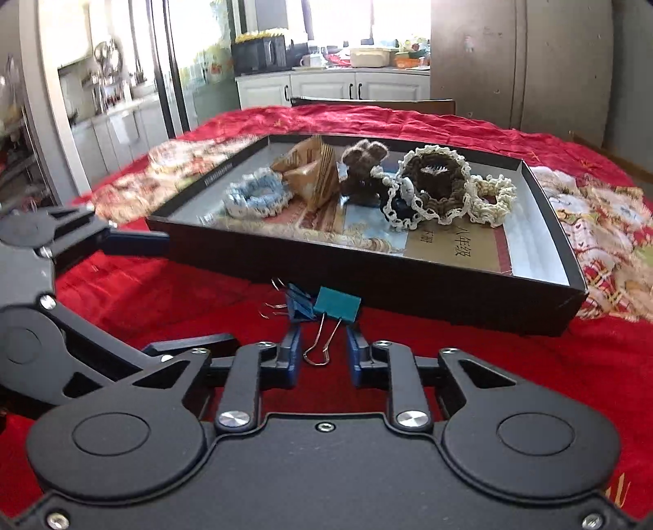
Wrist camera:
- the spot at pixel column 358, row 302 vs the spot at pixel column 125, row 118 nearer camera: spot at pixel column 358, row 302
- the spot at pixel column 263, row 360 z-depth (mm): 88
- more remote of the spot at pixel column 135, row 97 and the spot at pixel column 484, row 249: spot at pixel column 135, row 97
- distance from the spot at pixel column 469, row 54 to the spot at pixel column 484, row 249 (mm): 1287
- camera range to the spot at pixel column 244, row 233 (mm): 186
- lens-to-spot at pixel column 469, row 54 distance (mm): 1000
